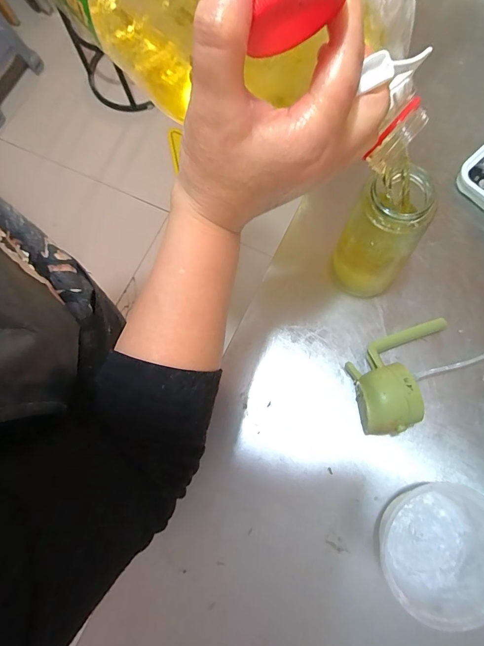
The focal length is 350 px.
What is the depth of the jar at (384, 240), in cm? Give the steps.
Edge pixels: (415, 166), (348, 293)
Actual size ≈ 14.1 cm
Apparent size = √((415 - 348)² + (293 - 166)²) = 144 px
Distance = focal length · actual size / apparent size = 350 · 14.1 / 144 = 34.3 cm
